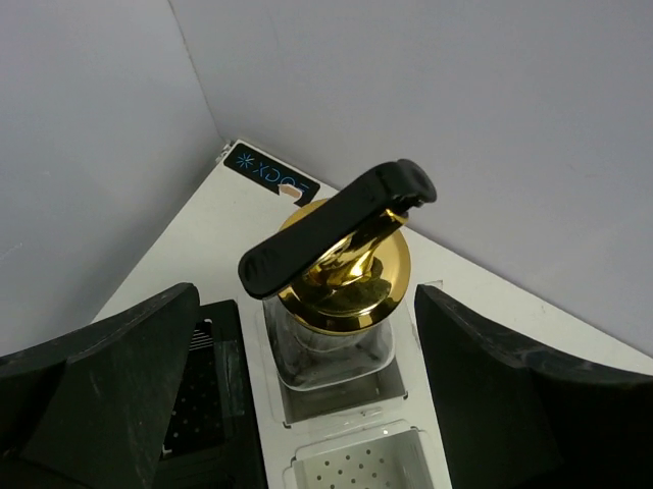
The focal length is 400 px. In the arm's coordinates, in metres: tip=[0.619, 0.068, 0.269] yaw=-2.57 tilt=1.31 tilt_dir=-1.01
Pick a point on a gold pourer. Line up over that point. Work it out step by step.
Gold pourer: pixel (354, 275)
Spot straight below the gripper: (302, 350)
Gap right in the image ≈ 0.011 m
Gap up in the image ≈ -0.014 m, ignoring height (the point only appears above the landing spot because of the viewpoint)
Image right, in the arm's axes = (cos(yaw), sin(yaw)) = (cos(-2.57), sin(-2.57)) = (-0.841, -0.541)
Image up, in the arm's axes = (-sin(yaw), cos(yaw)) = (0.541, -0.841)
Move = gap right · image right + gap up · image up = 0.011 · (-0.841, -0.541) + (-0.014) · (0.541, -0.841) = (-0.017, 0.006) m
Goal = tip + move = (0.619, 0.068) + (-0.017, 0.006) = (0.602, 0.074) m
Length of the move = √((-0.017)² + 0.006²) = 0.018 m
Lined up before moving (within 0.02 m)? 0.018 < 0.02, so yes
